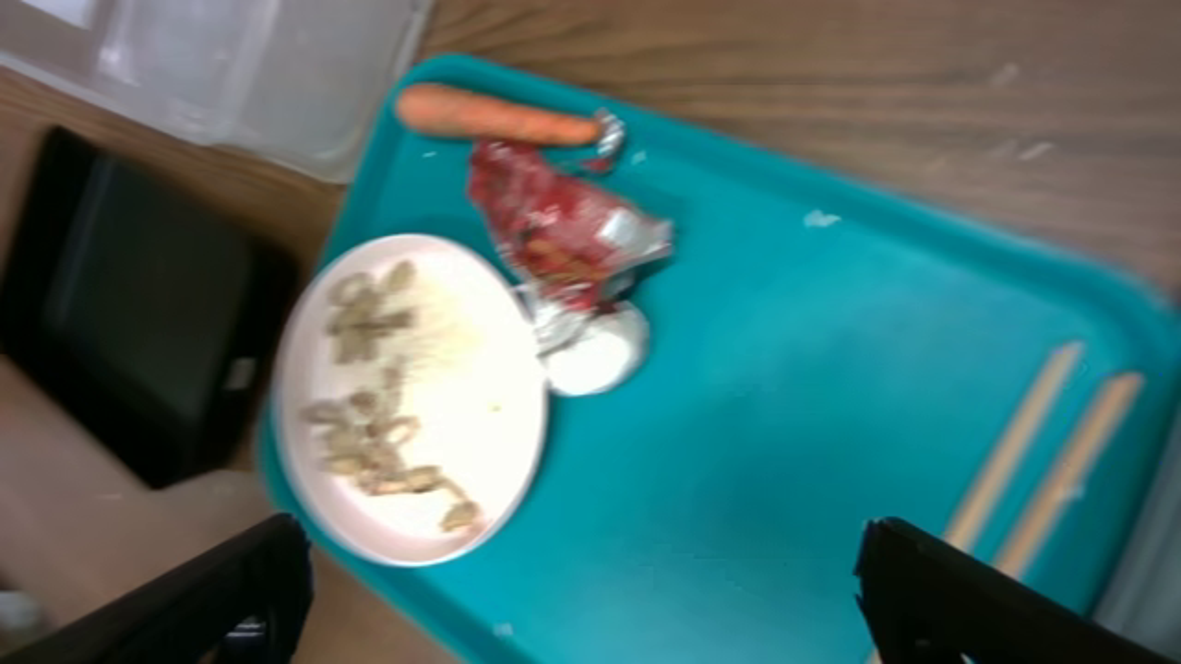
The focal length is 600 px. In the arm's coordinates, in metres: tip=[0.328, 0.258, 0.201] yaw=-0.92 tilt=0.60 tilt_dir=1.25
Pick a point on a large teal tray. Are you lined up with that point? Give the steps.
Large teal tray: at (858, 332)
Spot straight below the gripper: (742, 425)
Error right in the picture ≈ 0.052 m
Error up in the picture ≈ 0.043 m
Picture right, in the arm's axes = (cos(yaw), sin(yaw)) = (cos(-0.92), sin(-0.92)) = (0.606, -0.796)
Picture up, in the arm's axes = (-sin(yaw), cos(yaw)) = (0.796, 0.606)
Move = error right × picture right + error up × picture up = 0.052 × (0.606, -0.796) + 0.043 × (0.796, 0.606) = (0.066, -0.015) m
Goal = tip + move = (0.328, 0.258) + (0.066, -0.015) = (0.394, 0.243) m
Length of the move = √(0.066² + (-0.015)²) = 0.068 m
Lined up (within 0.02 m)? 0.068 ≥ 0.02, so no
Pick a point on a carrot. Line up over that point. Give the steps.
Carrot: at (449, 111)
Spot straight below the gripper: (742, 425)
Error right in the picture ≈ -0.155 m
Error up in the picture ≈ 0.170 m
Picture right, in the arm's axes = (cos(yaw), sin(yaw)) = (cos(-0.92), sin(-0.92)) = (0.606, -0.796)
Picture up, in the arm's axes = (-sin(yaw), cos(yaw)) = (0.796, 0.606)
Move = error right × picture right + error up × picture up = -0.155 × (0.606, -0.796) + 0.170 × (0.796, 0.606) = (0.041, 0.226) m
Goal = tip + move = (0.328, 0.258) + (0.041, 0.226) = (0.369, 0.484) m
Length of the move = √(0.041² + 0.226²) = 0.230 m
Lined up before moving (within 0.02 m)? 0.230 ≥ 0.02, so no
